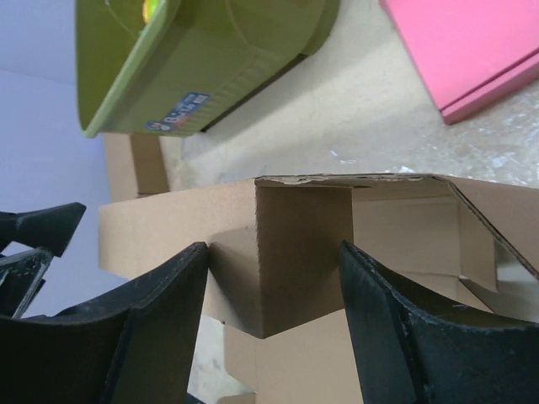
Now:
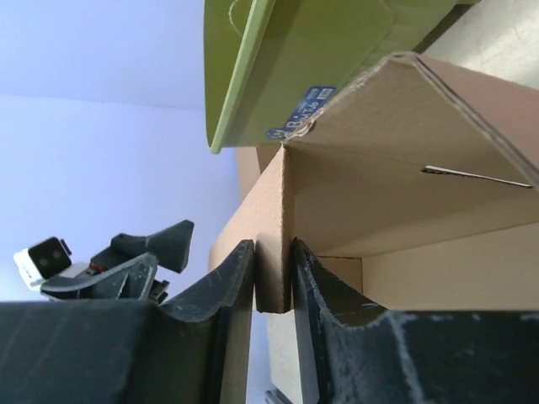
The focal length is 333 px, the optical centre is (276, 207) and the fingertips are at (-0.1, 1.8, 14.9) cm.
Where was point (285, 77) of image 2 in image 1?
[167, 83]
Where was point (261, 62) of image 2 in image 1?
[148, 69]
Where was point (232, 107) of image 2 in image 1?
[115, 101]
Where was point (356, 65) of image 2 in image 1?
[227, 81]
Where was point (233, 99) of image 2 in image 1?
[118, 95]
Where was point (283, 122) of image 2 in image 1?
[161, 117]
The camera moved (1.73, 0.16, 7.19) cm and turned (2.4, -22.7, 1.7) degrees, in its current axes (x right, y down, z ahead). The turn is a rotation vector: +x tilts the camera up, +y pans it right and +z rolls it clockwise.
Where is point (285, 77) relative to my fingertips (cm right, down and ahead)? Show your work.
In image 1: (167, 83)
Lens distortion: small
Without the rotation = (167, 83) rotated by (-2.4, 22.7, -1.7) degrees = (300, 105)
Shift in y = 105 - 77 = 28 px
Pixels from centre = 105 - 207 = -102 px
Depth = (focal length · move down - pixels from centre · move ahead) / shift = (333 · 0.16 - (-102) · 7.19) / 28 = (53.28 - (-733.38)) / 28 = 786.66 / 28 = 28.1 cm
Right of the camera = (x - centre x) · depth / focal length = (285 - 276) · 28.1 / 333 = 0.8 cm
Down from the camera = (y - centre y) · depth / focal length = (77 - 207) · 28.1 / 333 = -11.0 cm
Offset = (right, down, depth) - fingertips = (0.8, -11.0, 28.1) - (-0.1, 1.8, 14.9) = (0.9, -12.8, 13.2) cm
If I closed now, would that point be between the fingertips? no
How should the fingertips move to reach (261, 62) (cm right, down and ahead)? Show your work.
In image 1: (148, 69)
Lens distortion: small
Without the rotation = (148, 69) rotated by (-2.4, 22.7, -1.7) degrees = (283, 96)
Shift in y = 96 - 62 = 34 px
Pixels from centre = 96 - 207 = -111 px
Depth = (focal length · move down - pixels from centre · move ahead) / shift = (333 · 0.16 - (-111) · 7.19) / 34 = (53.28 - (-798.09)) / 34 = 851.37 / 34 = 25.0 cm
Right of the camera = (x - centre x) · depth / focal length = (261 - 276) · 25.0 / 333 = -1.1 cm
Down from the camera = (y - centre y) · depth / focal length = (62 - 207) · 25.0 / 333 = -10.9 cm
Offset = (right, down, depth) - fingertips = (-1.1, -10.9, 25.0) - (-0.1, 1.8, 14.9) = (-1.0, -12.7, 10.1) cm
If I closed now, would that point be between the fingertips? no
